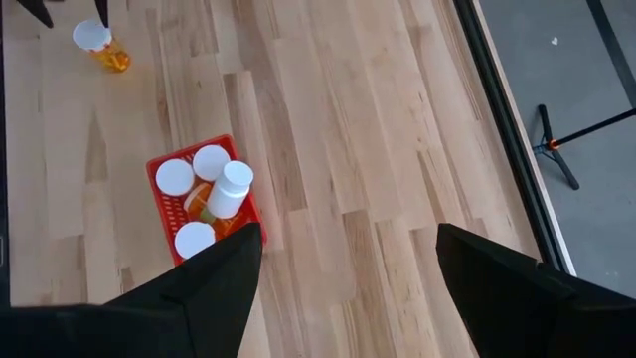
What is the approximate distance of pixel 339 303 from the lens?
440 mm

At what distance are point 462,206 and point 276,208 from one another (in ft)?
0.899

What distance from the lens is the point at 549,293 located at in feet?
0.203

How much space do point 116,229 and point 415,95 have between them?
483 mm

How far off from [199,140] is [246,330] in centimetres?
27.5

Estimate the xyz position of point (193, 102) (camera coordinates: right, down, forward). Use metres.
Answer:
(-0.197, -0.117, 0.488)

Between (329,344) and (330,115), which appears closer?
(329,344)

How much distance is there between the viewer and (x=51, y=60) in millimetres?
489

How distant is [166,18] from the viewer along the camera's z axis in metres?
0.515

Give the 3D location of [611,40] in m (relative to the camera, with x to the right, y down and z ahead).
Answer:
(1.409, -0.680, 1.562)

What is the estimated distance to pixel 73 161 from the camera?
1.506 feet

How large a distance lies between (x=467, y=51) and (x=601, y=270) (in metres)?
1.336

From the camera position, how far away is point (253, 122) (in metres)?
0.487

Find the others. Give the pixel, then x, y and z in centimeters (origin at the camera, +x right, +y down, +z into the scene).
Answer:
(228, 191), at (-11.0, 1.4, 37.5)

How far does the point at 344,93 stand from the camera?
506 mm

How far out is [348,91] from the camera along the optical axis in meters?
0.507

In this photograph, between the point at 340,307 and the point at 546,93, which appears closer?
the point at 340,307

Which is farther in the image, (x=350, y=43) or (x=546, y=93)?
(x=546, y=93)
